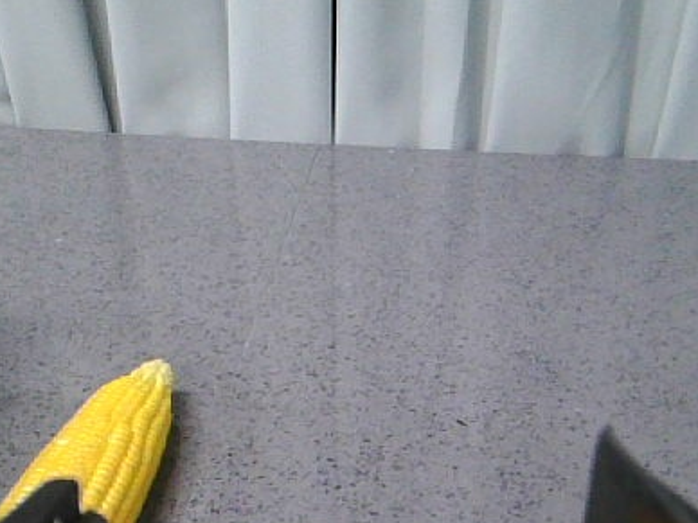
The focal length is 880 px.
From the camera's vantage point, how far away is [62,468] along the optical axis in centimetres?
35.4

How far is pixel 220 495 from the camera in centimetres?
40.5

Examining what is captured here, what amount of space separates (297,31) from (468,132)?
0.169 m

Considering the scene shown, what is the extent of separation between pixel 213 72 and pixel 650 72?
0.360 meters

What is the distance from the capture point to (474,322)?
1.759 feet

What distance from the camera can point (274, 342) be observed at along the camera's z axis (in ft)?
1.683

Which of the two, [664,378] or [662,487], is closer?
[662,487]

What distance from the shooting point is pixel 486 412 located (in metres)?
0.461

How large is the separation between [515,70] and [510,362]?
0.315 m

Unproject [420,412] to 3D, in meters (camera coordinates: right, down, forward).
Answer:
(0.037, 0.079, 0.460)

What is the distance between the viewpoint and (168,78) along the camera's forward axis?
77.1 cm

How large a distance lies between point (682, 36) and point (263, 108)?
0.341 metres

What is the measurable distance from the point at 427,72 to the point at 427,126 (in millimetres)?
47

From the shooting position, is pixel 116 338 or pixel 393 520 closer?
pixel 393 520

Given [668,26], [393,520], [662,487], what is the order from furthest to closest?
[668,26] → [393,520] → [662,487]

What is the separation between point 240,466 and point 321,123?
1.357ft

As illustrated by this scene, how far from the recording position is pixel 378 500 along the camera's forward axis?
40.4 centimetres

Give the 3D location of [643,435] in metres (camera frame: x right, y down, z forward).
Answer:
(0.147, 0.088, 0.448)

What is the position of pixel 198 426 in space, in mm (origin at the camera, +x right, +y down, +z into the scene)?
(-77, 84, 447)

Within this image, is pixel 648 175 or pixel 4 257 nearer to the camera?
pixel 4 257

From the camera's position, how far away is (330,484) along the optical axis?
0.412 metres

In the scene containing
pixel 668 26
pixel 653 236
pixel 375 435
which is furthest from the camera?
pixel 668 26

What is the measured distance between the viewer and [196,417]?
45.2cm
